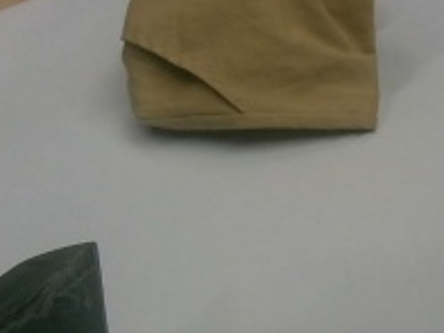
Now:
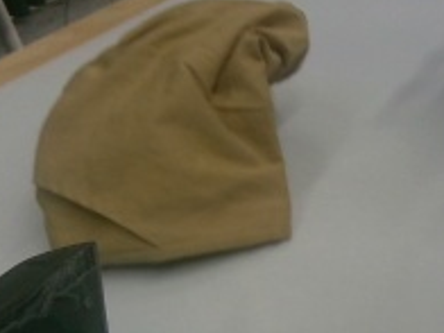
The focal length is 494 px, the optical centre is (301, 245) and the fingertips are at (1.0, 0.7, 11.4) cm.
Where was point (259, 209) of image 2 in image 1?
[347, 95]
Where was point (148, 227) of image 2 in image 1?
[236, 91]
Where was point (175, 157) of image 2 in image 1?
[271, 22]
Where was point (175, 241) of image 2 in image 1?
[262, 110]
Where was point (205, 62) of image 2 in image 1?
out of view
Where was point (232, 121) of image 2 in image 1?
[330, 0]
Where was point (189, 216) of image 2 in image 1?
[277, 87]
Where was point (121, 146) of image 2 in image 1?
[217, 4]
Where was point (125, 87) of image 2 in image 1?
out of view
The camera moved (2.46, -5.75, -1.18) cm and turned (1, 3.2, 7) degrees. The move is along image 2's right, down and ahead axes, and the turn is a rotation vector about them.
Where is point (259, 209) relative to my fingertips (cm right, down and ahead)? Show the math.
In image 1: (347, 95)
Lens distortion: small
Corrected for the turn = (347, 95) rotated by (-1, -3.2, -7) degrees = (301, 102)
Parallax in y = 102 - 209 = -107 px
Pixels from centre = 102 - 245 = -143 px
Depth = (focal length · move down - pixels from centre · move ahead) / parallax = (494 · (-5.75) - (-143) · (-1.18)) / (-107) = (-2840.5 - 168.74) / (-107) = -3009.24 / (-107) = 28.1 cm
Right of the camera = (x - centre x) · depth / focal length = (259 - 301) · 28.1 / 494 = -2.4 cm
Down from the camera = (y - centre y) · depth / focal length = (209 - 245) · 28.1 / 494 = -2.0 cm
Offset = (right, down, depth) - fingertips = (-2.4, -2.0, 28.1) - (1.0, 0.7, 11.4) = (-3.4, -2.7, 16.7) cm
Between the fingers? no
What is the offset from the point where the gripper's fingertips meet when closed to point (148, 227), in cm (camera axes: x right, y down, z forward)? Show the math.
In image 1: (236, 91)
Lens distortion: small
Corrected for the turn = (236, 91) rotated by (-1, -3.2, -7) degrees = (190, 110)
Parallax in y = 110 - 227 = -117 px
Pixels from centre = 110 - 245 = -135 px
Depth = (focal length · move down - pixels from centre · move ahead) / parallax = (494 · (-5.75) - (-135) · (-1.18)) / (-117) = (-2840.5 - 159.3) / (-117) = -2999.8 / (-117) = 25.6 cm
Right of the camera = (x - centre x) · depth / focal length = (148 - 301) · 25.6 / 494 = -7.9 cm
Down from the camera = (y - centre y) · depth / focal length = (227 - 245) · 25.6 / 494 = -0.9 cm
Offset = (right, down, depth) - fingertips = (-7.9, -0.9, 25.6) - (1.0, 0.7, 11.4) = (-8.9, -1.6, 14.2) cm
Between the fingers? no
